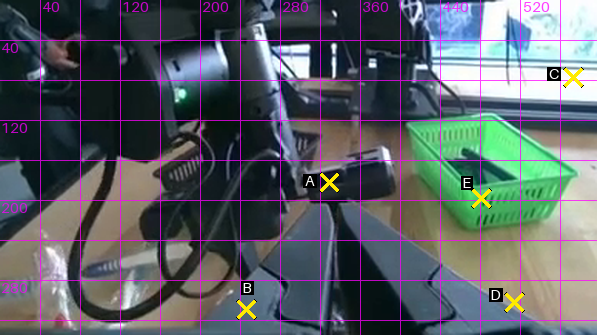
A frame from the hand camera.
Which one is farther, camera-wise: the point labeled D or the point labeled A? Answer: the point labeled D
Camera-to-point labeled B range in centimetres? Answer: about 6 centimetres
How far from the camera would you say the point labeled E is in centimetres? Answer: about 45 centimetres
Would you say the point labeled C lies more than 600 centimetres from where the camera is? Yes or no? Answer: no
